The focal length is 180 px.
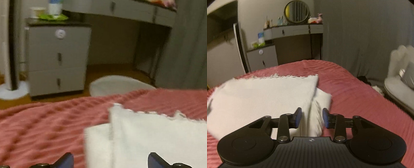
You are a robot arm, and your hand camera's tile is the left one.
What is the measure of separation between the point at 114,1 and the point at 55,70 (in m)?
0.594

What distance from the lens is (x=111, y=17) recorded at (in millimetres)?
1538

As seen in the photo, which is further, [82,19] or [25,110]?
[82,19]

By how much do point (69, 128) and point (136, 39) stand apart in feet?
5.418

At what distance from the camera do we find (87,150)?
7.84 inches

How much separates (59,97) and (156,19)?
3.103 ft

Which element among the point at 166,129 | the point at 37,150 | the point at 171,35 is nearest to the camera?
the point at 37,150

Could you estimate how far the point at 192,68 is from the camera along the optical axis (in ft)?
4.241

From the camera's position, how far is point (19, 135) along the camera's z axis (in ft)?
0.745

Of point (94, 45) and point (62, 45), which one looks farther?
point (94, 45)

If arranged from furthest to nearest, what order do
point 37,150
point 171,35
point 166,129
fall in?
point 171,35, point 166,129, point 37,150

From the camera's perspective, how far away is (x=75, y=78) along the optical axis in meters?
1.245

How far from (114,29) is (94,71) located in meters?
0.433

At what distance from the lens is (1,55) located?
1297mm

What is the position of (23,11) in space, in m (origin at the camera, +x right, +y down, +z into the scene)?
(-0.592, -0.559, 1.176)

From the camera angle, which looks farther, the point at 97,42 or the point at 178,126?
the point at 97,42

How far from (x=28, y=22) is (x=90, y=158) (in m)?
1.044

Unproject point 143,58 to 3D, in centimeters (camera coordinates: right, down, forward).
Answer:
(39.9, -26.6, 180.3)

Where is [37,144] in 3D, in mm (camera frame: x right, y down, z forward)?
(-88, 78, 218)

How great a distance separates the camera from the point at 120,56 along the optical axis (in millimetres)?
1798

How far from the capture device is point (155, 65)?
1.666m

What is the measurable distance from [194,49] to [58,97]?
1085 millimetres

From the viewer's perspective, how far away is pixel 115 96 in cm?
37.5
